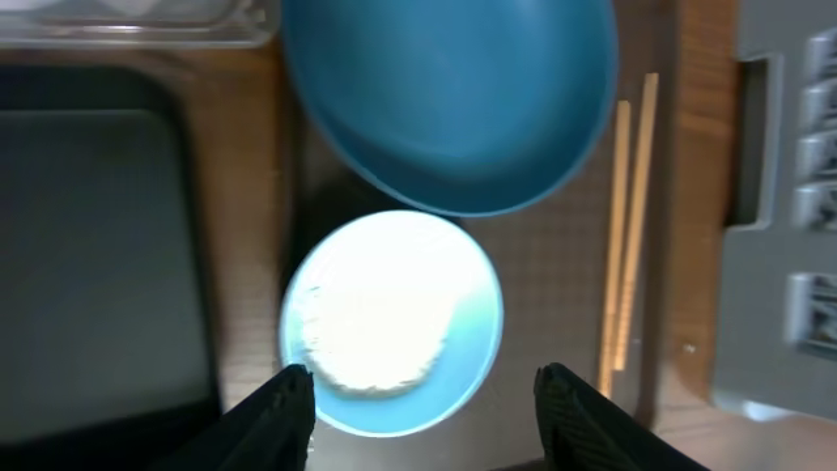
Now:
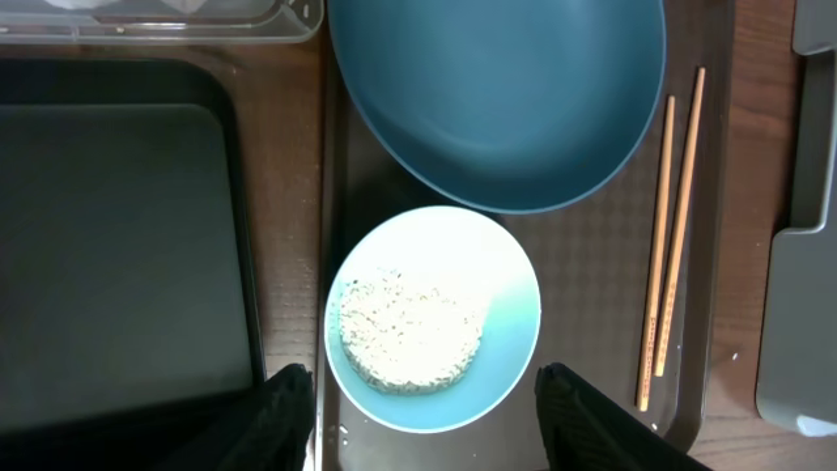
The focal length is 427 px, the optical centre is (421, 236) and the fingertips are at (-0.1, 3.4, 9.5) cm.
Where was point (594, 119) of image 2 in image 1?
[549, 123]
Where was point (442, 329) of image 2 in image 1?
[406, 332]
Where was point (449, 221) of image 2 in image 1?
[406, 225]
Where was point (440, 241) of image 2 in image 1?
[400, 245]
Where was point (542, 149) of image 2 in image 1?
[499, 153]
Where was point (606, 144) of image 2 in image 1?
[560, 147]
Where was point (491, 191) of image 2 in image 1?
[449, 194]
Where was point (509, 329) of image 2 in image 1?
[471, 330]
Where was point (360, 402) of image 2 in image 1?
[322, 409]
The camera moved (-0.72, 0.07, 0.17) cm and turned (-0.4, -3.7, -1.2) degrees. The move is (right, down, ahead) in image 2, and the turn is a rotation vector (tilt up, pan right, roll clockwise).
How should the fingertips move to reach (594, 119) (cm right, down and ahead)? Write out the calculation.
In image 1: (549, 123)
Lens distortion: small
Without the rotation = (549, 123) rotated by (0.4, 3.7, 1.2) degrees = (582, 120)
Parallax in x = 582 - 594 = -12 px
Pixels from centre = 582 - 421 = 161 px
Depth = (focal length × move right - pixels from centre × move ahead) / parallax = (427 × (-0.72) - 161 × 0.17) / (-12) = (-307.44 - 27.37) / (-12) = -334.81 / (-12) = 27.9 cm
Right of the camera ≈ 11.4 cm
Down from the camera ≈ -7.7 cm
From the fingertips = (right, down, depth) - fingertips = (11.4, -7.7, 27.9) - (-0.1, 3.4, 9.5) = (11.5, -11.1, 18.4) cm
Is that point where the fingertips would close? no
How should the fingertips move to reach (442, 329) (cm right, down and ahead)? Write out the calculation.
In image 1: (406, 332)
Lens distortion: small, but the point shifts too little to triangulate reliably
Depth ≈ 25.8 cm
Right of the camera = (x - centre x) × depth / focal length = (442 - 421) × 25.8 / 427 = 1.3 cm
Down from the camera = (y - centre y) × depth / focal length = (329 - 236) × 25.8 / 427 = 5.6 cm
From the fingertips = (right, down, depth) - fingertips = (1.3, 5.6, 25.8) - (-0.1, 3.4, 9.5) = (1.4, 2.2, 16.3) cm
Is that point where the fingertips would close? no
